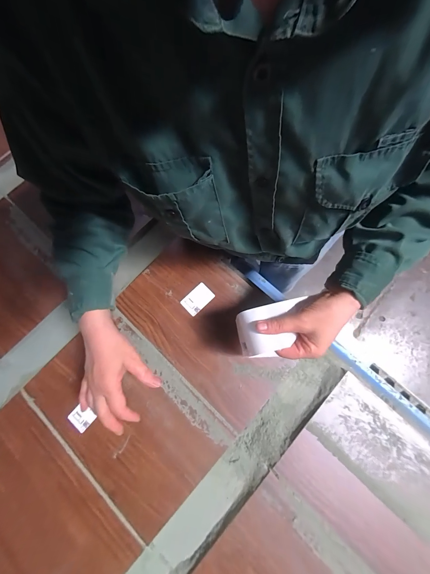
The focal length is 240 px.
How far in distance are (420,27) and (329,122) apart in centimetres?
6.3

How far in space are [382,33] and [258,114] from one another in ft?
0.274

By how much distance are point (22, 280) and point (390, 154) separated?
672 mm

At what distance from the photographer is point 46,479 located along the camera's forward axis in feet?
1.349

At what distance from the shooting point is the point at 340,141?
206mm

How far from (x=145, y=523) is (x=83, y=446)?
6.35 inches

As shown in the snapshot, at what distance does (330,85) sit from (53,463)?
63.0 centimetres

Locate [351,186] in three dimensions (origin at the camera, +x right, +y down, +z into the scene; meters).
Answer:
(0.132, -0.097, 0.232)

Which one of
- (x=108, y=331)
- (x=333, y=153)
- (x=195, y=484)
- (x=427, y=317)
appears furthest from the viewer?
(x=427, y=317)

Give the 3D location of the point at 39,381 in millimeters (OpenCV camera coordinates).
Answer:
(-334, 180, 457)

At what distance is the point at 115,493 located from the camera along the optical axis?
1.326 ft

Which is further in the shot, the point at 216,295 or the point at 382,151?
the point at 216,295

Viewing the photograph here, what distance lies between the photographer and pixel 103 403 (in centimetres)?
34.1

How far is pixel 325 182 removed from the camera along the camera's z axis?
0.234m

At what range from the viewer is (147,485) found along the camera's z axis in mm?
408

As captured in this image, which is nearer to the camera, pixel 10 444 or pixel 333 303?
pixel 333 303

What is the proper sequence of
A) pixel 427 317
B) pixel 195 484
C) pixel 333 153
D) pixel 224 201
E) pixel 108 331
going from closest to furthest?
pixel 333 153, pixel 224 201, pixel 108 331, pixel 195 484, pixel 427 317

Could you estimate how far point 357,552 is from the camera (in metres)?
0.371

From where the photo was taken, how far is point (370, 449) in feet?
1.345

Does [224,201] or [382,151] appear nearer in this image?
[382,151]

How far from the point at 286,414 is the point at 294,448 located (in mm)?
53

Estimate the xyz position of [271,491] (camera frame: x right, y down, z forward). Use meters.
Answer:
(0.094, 0.340, 0.399)

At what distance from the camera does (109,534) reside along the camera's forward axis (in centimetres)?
39.2
